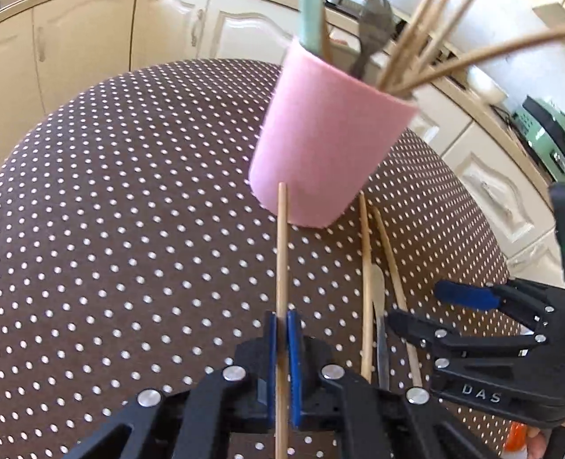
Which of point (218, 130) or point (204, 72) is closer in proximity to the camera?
point (218, 130)

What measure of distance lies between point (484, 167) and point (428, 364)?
1.948 ft

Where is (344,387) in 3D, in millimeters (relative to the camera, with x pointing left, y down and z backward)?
(-19, 46, -69)

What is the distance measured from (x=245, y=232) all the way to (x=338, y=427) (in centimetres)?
12.4

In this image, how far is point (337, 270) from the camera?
0.562ft

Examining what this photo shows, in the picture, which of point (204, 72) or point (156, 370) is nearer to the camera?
point (156, 370)

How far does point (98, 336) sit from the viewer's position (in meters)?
0.102

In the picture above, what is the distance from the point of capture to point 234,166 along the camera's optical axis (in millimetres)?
193

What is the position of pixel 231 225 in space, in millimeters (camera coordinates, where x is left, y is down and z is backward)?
(31, -3, -164)

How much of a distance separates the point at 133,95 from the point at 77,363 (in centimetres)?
22.7

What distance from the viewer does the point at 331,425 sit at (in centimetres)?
6.3

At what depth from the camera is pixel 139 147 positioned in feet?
0.571

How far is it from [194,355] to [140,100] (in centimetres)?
21.6

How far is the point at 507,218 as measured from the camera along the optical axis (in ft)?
1.819

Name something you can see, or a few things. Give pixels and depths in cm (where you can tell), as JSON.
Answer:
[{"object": "dotted tablecloth", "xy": [120, 220], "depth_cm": 14.0}, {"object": "pink holder", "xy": [328, 154], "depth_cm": 14.4}, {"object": "wooden chopstick", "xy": [282, 260]}]

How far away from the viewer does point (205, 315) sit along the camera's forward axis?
12.9 cm

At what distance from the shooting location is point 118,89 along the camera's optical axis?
0.206m

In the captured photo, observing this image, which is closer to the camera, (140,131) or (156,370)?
(156,370)
